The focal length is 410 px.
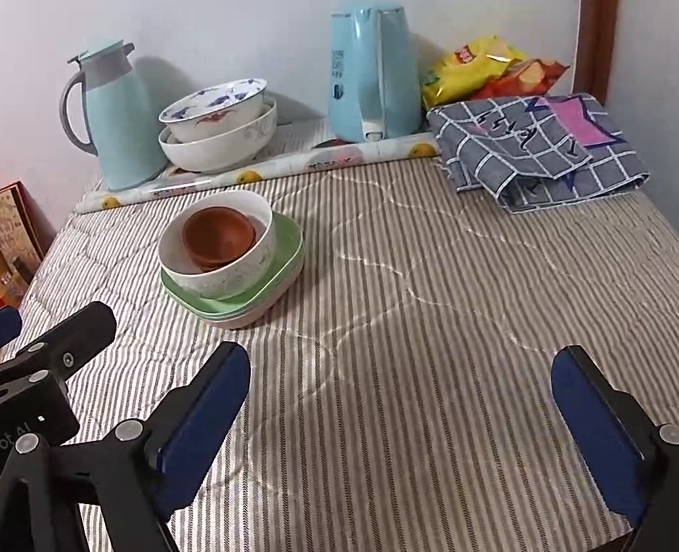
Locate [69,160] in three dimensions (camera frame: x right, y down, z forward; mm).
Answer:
(-594, -226, 706)

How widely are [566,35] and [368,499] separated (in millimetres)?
791

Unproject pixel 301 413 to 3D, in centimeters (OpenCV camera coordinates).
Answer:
(-3.3, 11.0, 31.2)

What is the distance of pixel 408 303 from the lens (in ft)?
1.215

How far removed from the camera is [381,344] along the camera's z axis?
0.346 metres

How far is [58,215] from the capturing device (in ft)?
2.620

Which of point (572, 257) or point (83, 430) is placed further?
point (572, 257)

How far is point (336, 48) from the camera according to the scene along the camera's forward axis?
1.642 feet

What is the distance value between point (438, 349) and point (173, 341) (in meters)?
0.258

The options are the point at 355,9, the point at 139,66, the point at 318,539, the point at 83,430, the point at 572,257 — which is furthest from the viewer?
the point at 139,66

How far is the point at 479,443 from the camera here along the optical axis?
0.885ft

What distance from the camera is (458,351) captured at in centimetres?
32.6

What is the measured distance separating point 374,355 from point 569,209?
0.979 ft

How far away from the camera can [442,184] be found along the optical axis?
1.608 feet

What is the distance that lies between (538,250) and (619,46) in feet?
1.585

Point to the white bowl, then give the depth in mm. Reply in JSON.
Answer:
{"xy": [236, 281], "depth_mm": 350}

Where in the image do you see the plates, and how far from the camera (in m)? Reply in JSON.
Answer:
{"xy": [286, 253], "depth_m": 0.390}

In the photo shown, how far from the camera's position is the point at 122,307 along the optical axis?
1.402 feet

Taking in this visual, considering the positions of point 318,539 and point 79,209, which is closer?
point 318,539
